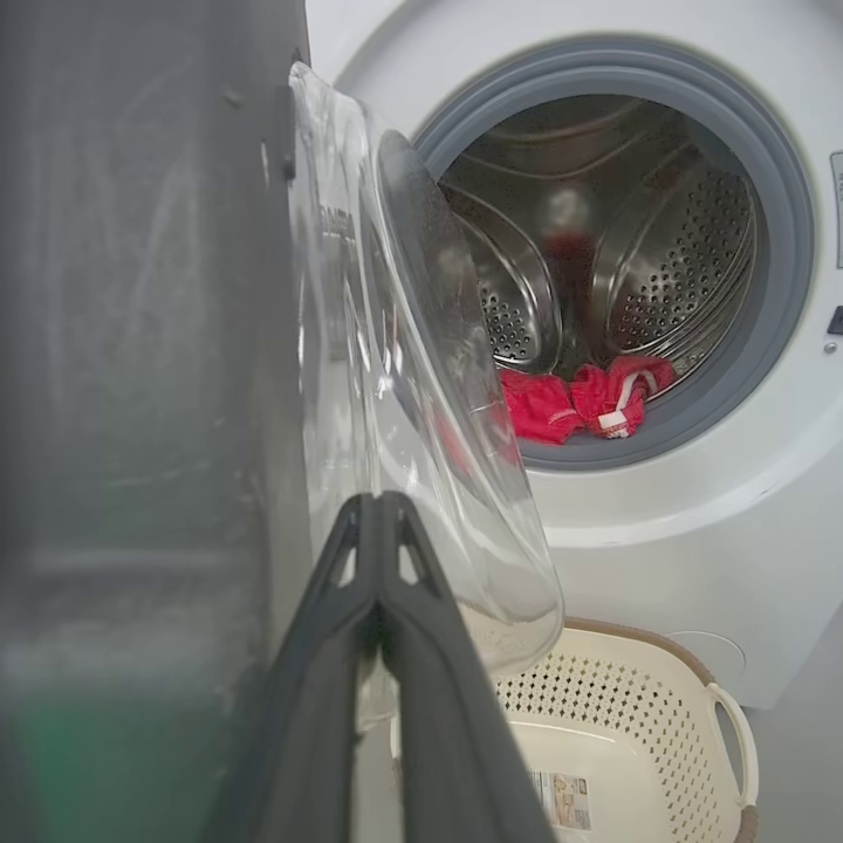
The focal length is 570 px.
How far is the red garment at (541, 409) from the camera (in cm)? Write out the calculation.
Actual size ~ 7.6 cm
Opposite edges: (528, 374), (555, 444)
Apparent size = sqrt((555 - 528)**2 + (444 - 374)**2) = 75 px
Distance = focal length * actual size / apparent size = 570 * 7.6 / 75 = 57.8 cm
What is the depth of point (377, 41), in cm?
37.6
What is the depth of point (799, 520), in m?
0.48
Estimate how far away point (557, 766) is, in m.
0.57
